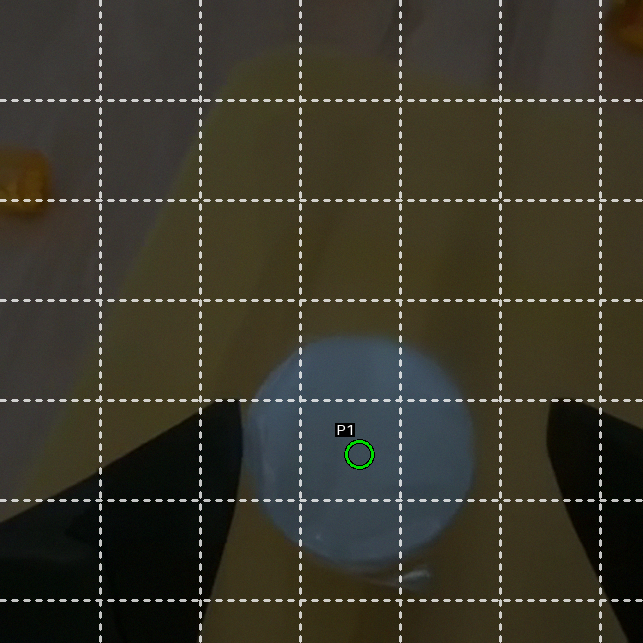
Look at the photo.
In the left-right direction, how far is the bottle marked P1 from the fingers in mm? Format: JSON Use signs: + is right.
{"right_mm": -7}
